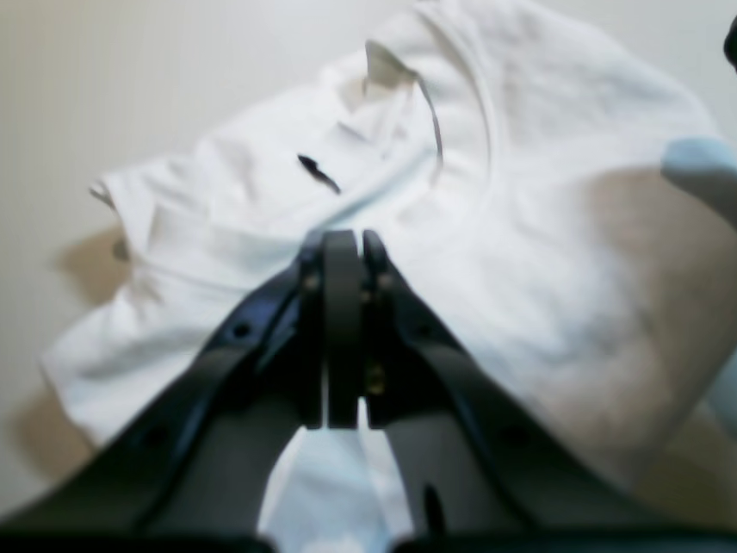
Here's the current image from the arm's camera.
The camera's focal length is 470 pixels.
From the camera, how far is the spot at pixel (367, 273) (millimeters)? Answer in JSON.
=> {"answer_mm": 107}
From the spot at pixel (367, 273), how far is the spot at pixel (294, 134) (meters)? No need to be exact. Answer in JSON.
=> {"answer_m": 0.12}
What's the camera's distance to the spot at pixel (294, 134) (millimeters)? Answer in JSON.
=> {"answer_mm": 205}
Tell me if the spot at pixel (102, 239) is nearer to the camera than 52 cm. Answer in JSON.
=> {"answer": true}
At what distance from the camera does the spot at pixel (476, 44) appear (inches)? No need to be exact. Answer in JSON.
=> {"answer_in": 8}
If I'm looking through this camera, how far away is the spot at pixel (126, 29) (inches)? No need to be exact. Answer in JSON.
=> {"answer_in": 11}
